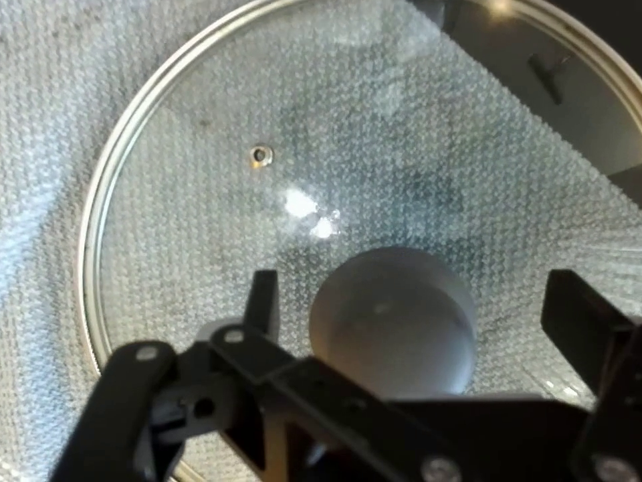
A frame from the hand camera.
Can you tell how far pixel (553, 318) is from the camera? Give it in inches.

Depth: 6.1 inches.

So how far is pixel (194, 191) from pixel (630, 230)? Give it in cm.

Roughly 19.0 centimetres.

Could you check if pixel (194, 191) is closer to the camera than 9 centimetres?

no

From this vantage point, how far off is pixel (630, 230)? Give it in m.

0.213 metres.

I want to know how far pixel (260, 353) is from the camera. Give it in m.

0.109 metres.

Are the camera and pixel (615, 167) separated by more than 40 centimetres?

no

